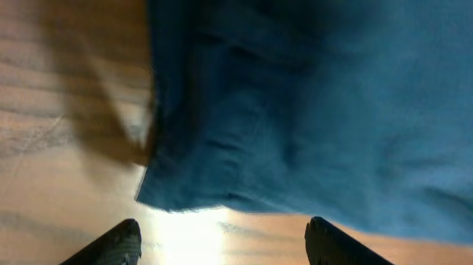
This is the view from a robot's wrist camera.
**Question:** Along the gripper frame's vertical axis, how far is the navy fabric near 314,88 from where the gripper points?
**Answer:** up: 4.4 centimeters

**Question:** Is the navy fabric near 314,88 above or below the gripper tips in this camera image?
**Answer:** above

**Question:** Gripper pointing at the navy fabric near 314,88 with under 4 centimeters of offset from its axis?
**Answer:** no

